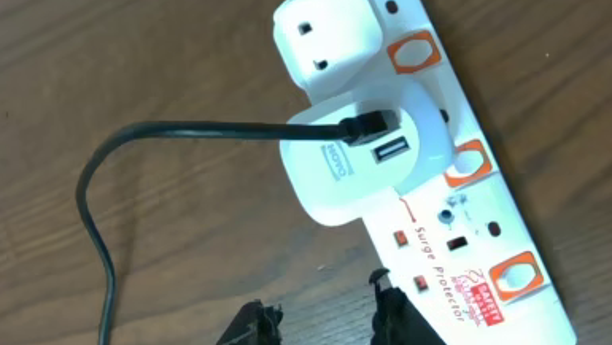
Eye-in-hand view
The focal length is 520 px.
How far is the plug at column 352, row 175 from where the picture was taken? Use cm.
20.7
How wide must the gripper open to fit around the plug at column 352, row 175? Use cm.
4.7
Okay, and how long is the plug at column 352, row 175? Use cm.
6.6
